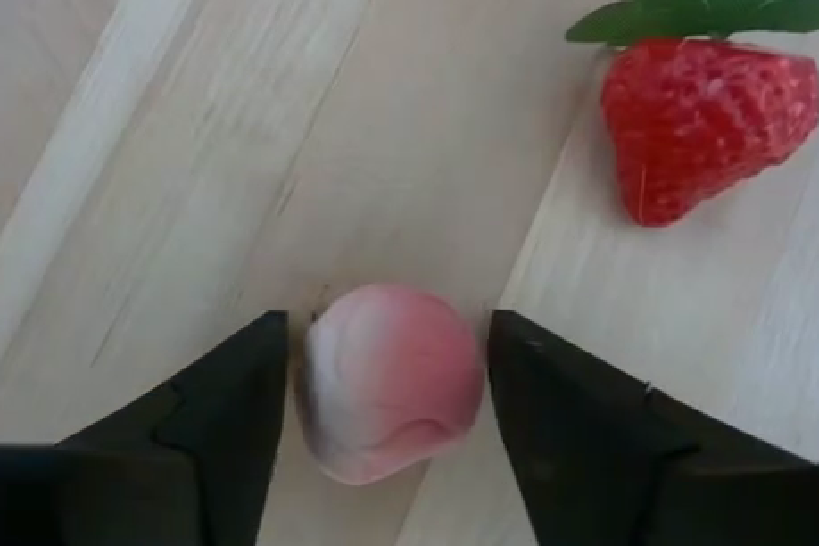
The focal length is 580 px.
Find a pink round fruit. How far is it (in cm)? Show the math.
Pixel: (389, 379)
Endpoints: (300, 415), (475, 335)
Span in pixels = √((475 - 300)² + (415 - 335)²) = 192 px
Real span ≈ 3.3 cm
Depth = focal length × real span / span in pixels = 580 × 3.3 / 192 = 10.0 cm
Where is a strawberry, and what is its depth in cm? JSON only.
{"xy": [705, 90], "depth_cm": 9.5}
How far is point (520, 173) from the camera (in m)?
0.119
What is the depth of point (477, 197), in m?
0.119
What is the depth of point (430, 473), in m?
0.113
